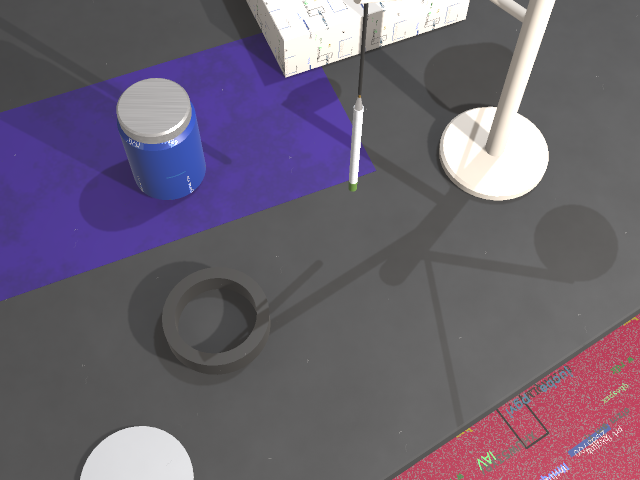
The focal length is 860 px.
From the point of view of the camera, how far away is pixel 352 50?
0.971 m

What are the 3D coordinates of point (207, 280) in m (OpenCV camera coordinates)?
(-0.107, 0.038, 0.820)

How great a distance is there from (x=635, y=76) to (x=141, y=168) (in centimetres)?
55.5

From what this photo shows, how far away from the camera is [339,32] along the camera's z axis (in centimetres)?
93.6

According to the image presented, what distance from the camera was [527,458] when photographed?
1371mm

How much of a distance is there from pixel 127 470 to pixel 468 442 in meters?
0.761

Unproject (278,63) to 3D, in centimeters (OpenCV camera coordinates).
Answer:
(-4.7, -19.8, 97.2)

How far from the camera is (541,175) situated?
89.1 cm

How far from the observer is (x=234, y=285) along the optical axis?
0.825 meters

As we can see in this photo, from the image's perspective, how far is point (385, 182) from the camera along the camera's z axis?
2.951ft

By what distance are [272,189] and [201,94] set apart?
14.7 centimetres

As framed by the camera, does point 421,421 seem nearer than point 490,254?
Yes

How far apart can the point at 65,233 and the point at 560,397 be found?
35.19 inches

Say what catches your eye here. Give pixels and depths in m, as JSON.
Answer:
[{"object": "jar", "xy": [161, 138], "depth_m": 0.793}]

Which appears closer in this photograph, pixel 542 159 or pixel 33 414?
pixel 33 414

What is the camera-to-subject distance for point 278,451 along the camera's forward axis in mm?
764

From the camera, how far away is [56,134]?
0.925 meters

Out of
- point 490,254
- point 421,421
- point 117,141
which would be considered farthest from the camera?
point 117,141
